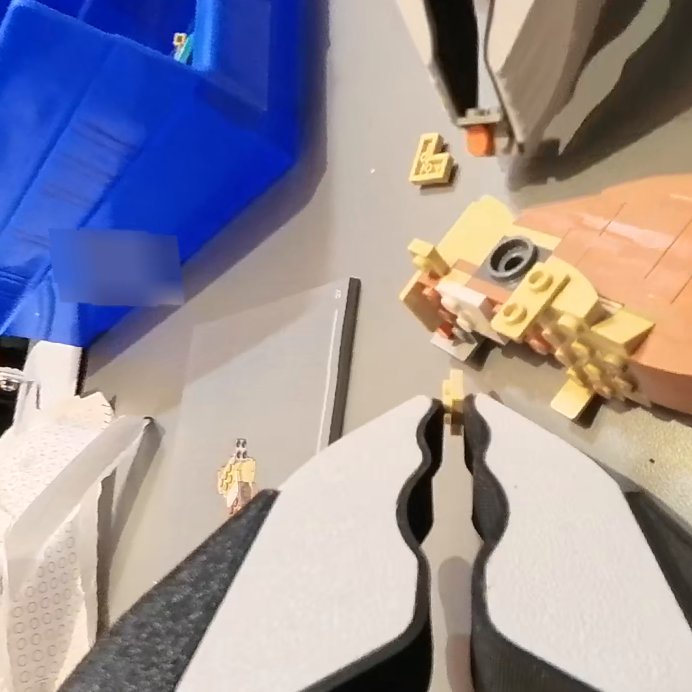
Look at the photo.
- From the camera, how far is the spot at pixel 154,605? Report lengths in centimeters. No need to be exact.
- 8 centimeters.
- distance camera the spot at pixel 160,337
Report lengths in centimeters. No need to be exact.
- 36 centimeters.
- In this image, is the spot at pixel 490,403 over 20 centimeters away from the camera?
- No.
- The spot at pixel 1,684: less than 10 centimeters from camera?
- No.
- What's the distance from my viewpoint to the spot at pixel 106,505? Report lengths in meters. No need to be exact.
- 0.35 meters.
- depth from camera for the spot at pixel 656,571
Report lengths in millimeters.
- 67 millimeters.
